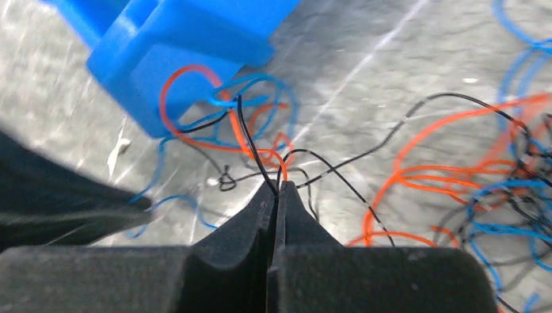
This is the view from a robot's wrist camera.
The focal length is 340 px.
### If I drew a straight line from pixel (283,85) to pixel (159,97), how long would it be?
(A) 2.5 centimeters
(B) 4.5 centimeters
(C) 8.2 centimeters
C

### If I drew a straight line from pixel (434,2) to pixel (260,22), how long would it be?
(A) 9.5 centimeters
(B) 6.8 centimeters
A

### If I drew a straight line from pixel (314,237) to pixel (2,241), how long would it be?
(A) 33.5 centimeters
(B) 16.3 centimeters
B

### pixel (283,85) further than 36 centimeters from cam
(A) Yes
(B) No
B

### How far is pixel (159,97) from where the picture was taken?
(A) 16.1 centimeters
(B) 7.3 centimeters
A

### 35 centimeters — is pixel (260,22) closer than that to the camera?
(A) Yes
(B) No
A

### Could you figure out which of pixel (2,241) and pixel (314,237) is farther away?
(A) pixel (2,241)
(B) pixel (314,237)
A

